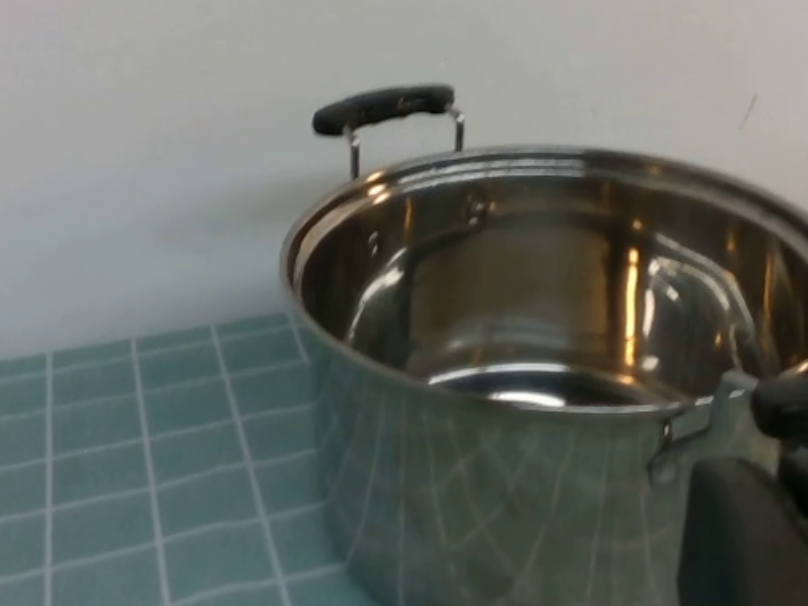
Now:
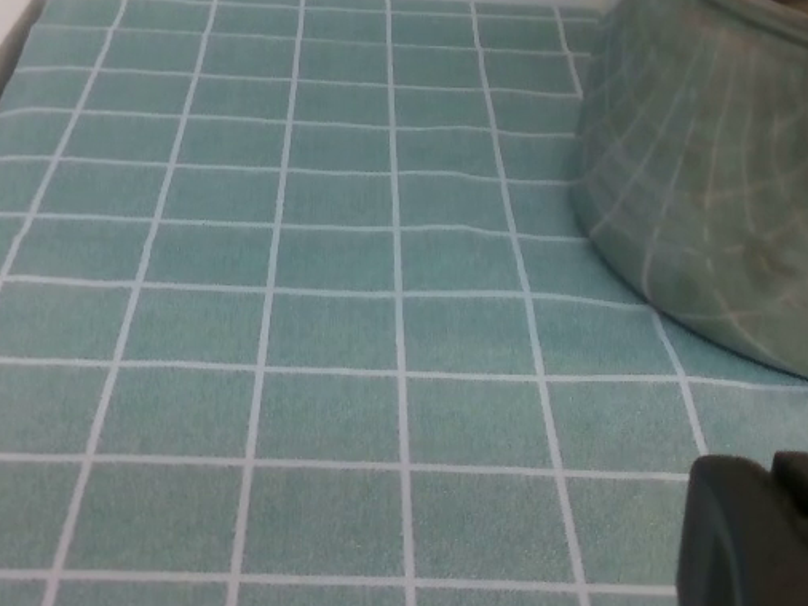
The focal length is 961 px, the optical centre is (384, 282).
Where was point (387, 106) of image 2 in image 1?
[144, 463]
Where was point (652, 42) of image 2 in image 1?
[343, 407]
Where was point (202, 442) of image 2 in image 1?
out of view
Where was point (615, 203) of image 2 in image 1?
[358, 536]
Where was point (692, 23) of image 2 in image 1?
[366, 396]
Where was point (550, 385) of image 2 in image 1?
out of view
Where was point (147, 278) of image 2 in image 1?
out of view
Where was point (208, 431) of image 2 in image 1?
out of view
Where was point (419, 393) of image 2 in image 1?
out of view
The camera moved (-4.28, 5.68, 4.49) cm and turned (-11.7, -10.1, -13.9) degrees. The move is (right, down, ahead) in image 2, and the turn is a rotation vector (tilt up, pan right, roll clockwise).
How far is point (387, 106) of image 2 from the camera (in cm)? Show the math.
In image 1: (144, 463)
Lens distortion: small
Corrected for the turn = (144, 463) rotated by (11.7, 10.1, 13.9) degrees = (307, 224)
Disparity in y = 224 - 106 = 118 px
Pixels from centre = 224 - 282 = -58 px
Depth = (focal length × move down - pixels from centre × move ahead) / disparity = (961 × 5.68 - (-58) × 4.49) / 118 = (5458.48 - (-260.42)) / 118 = 5718.9 / 118 = 48.5 cm
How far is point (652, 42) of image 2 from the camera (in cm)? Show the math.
In image 1: (343, 407)
Lens distortion: small
Corrected for the turn = (343, 407) rotated by (11.7, 10.1, 13.9) degrees = (507, 219)
Disparity in y = 219 - 42 = 177 px
Pixels from centre = 219 - 282 = -63 px
Depth = (focal length × move down - pixels from centre × move ahead) / disparity = (961 × 5.68 - (-63) × 4.49) / 177 = (5458.48 - (-282.87)) / 177 = 5741.35 / 177 = 32.4 cm
